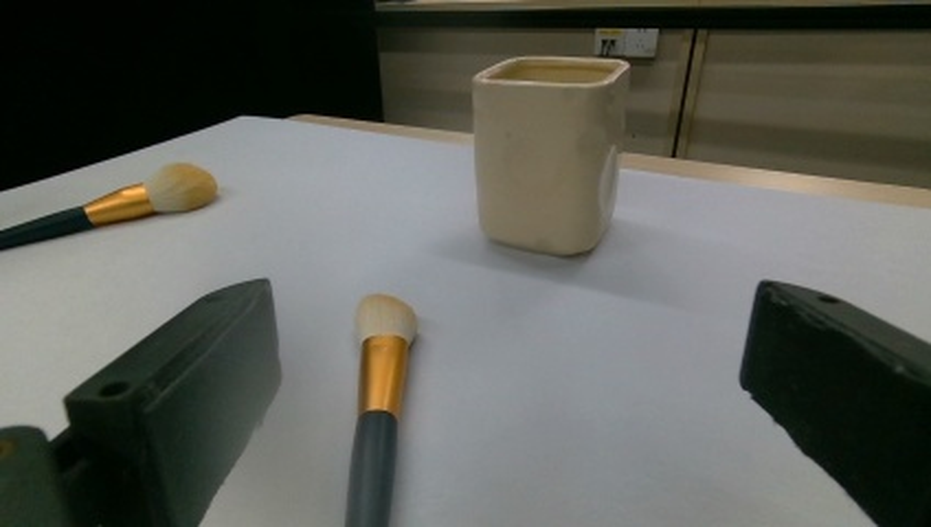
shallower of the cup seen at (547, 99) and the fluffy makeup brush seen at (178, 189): The cup.
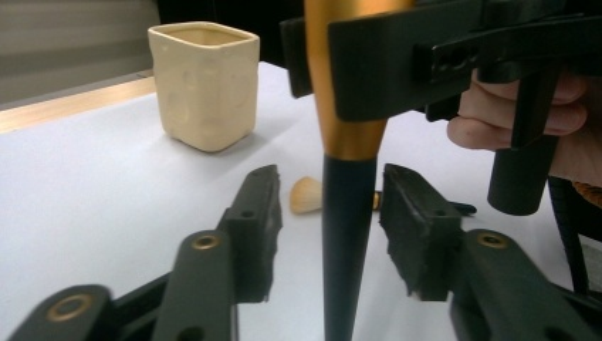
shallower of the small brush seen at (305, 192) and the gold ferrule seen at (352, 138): The gold ferrule.
